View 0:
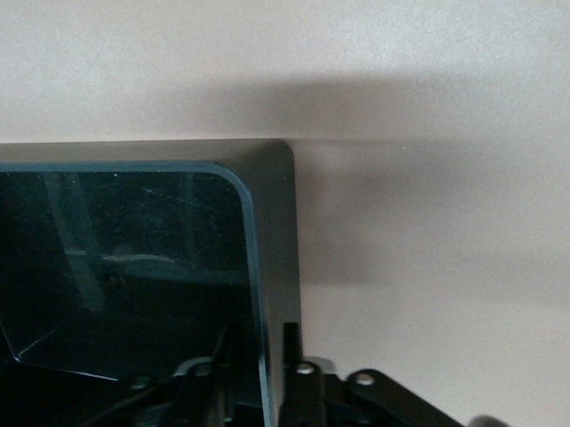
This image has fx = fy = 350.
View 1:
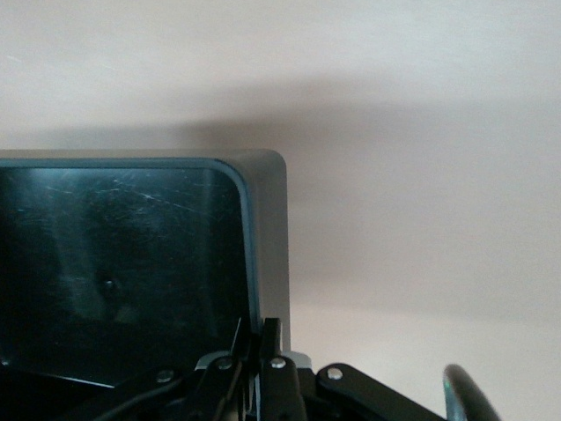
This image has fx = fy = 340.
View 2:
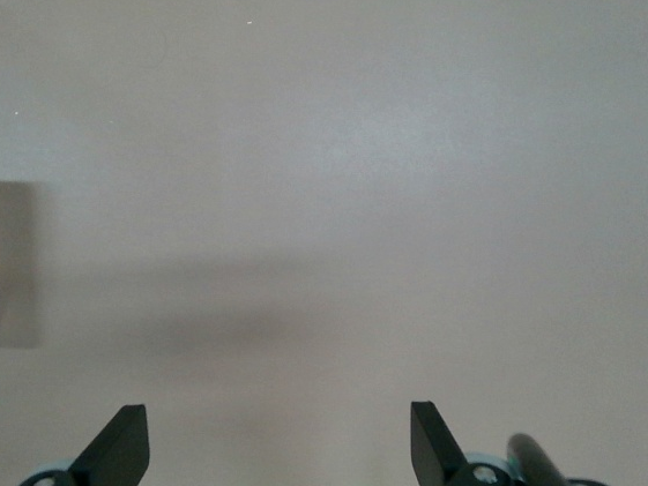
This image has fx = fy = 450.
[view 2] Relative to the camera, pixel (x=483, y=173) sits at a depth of 0.638 m.
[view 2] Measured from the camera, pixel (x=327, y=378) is 0.676 m away.
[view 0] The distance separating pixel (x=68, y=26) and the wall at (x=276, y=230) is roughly 0.188 m.
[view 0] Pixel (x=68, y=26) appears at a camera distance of 0.214 m.
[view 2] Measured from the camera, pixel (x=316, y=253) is 0.652 m away.
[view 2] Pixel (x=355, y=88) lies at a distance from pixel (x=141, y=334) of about 0.480 m.
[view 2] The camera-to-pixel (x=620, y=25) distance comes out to 0.612 m.
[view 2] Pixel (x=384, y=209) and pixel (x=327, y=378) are 0.269 m apart.
